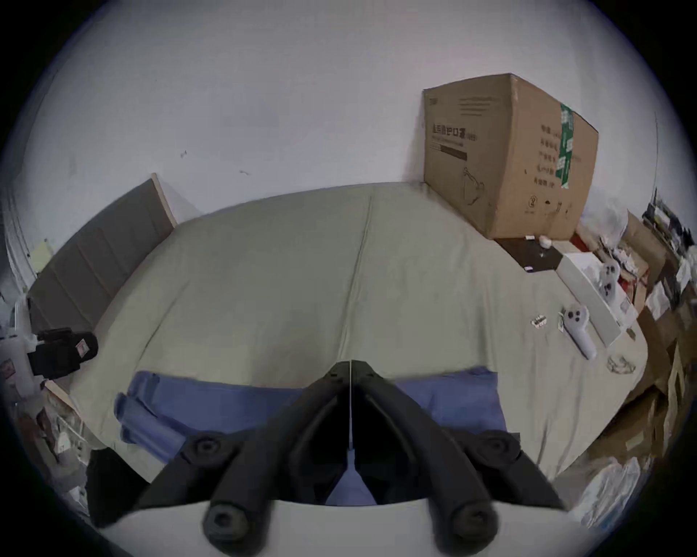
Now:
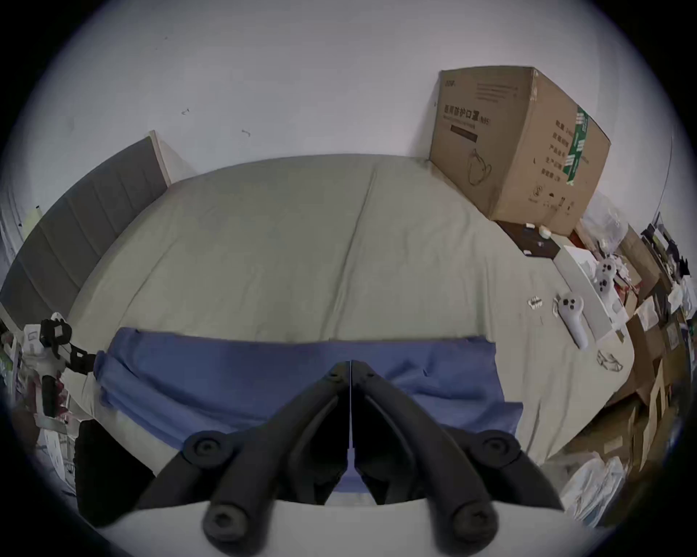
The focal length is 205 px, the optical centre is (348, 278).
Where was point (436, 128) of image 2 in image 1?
[427, 150]
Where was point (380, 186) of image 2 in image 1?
[378, 218]
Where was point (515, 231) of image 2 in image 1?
[515, 246]
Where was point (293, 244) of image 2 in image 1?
[297, 287]
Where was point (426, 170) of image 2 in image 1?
[421, 194]
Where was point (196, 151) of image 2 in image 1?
[198, 191]
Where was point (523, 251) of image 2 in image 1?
[524, 268]
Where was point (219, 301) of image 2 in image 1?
[230, 347]
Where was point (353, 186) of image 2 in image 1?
[351, 220]
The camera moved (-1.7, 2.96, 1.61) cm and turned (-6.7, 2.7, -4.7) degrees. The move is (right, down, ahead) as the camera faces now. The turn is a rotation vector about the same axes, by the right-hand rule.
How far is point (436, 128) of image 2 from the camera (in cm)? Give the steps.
In image 1: (427, 150)
Lens distortion: too large to triangulate
Depth ≈ 77.0 cm
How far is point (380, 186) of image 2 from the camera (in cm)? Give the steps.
In image 1: (378, 218)
Lens distortion: small
Corrected for the turn = (378, 218) rotated by (6.7, -2.7, 4.7) degrees = (375, 194)
Disparity in y = 194 − 186 = 8 px, too small to triangulate
Depth ≈ 60.3 cm
